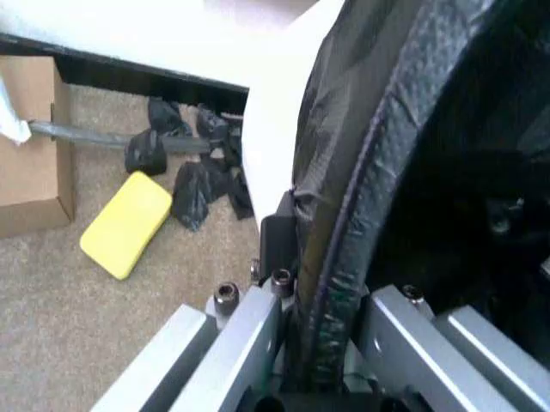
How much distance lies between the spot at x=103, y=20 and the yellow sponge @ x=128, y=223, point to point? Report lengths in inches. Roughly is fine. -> 9 inches
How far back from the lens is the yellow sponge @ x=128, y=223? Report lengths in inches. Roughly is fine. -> 15 inches
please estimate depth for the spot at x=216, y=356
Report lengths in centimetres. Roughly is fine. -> 7 centimetres
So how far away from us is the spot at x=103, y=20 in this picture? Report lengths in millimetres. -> 408 millimetres
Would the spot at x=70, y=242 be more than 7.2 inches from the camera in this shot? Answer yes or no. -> yes
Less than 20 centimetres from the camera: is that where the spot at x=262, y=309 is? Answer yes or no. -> yes
